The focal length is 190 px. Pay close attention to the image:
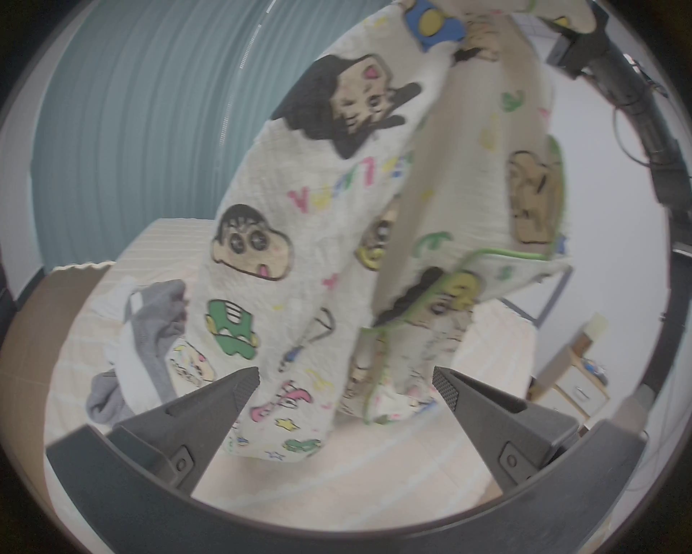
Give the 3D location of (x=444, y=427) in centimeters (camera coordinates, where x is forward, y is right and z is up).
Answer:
(28.0, 19.9, -30.1)

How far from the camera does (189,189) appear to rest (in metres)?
0.948

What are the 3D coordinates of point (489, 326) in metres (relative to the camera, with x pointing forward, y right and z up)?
(0.677, 0.637, -0.218)

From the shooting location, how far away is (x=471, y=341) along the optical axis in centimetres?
56.1

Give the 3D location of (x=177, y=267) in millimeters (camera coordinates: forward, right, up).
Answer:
(471, -539, 30)

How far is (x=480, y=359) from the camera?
48.3 cm

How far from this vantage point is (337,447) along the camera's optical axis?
0.225 meters

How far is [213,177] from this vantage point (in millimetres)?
1008

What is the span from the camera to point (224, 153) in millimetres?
963

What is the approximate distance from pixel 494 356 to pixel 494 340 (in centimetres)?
12.1

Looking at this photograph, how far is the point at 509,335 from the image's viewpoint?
0.645 m

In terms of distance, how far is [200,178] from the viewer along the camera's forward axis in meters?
0.957

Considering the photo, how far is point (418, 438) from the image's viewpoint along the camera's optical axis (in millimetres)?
255
